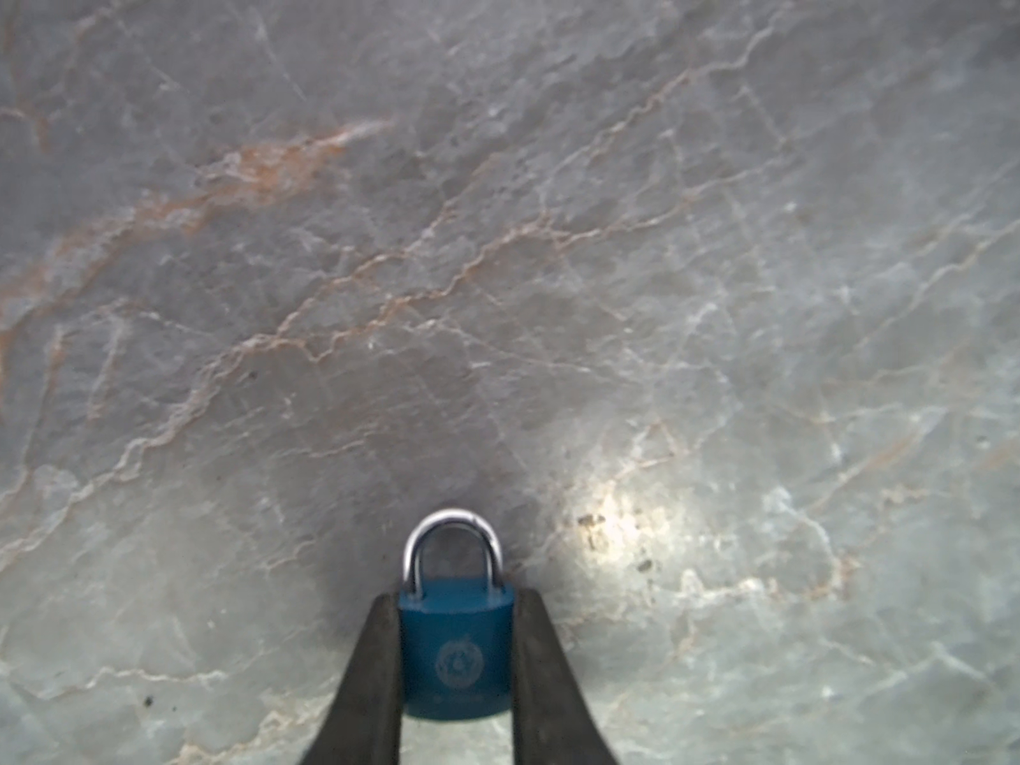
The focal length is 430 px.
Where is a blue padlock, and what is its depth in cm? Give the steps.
Position in the image: (457, 653)
Edges: (400, 614), (512, 614)
Size in pixels = 512 − 400 = 112 px
Real size ≈ 2.2 cm
Distance from the camera = focal length × real size / size in pixels = 430 × 2.2 / 112 = 8.4 cm
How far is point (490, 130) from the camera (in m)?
0.085
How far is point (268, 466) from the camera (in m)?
0.095
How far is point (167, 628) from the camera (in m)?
0.102
